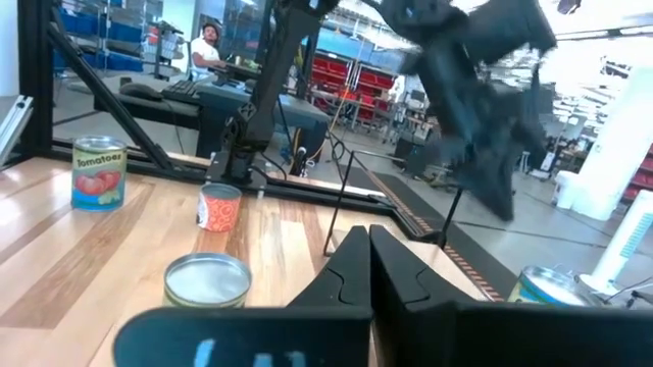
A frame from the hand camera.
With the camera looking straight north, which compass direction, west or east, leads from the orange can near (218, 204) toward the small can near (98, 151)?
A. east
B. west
B
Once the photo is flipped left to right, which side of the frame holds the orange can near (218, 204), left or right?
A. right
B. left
A
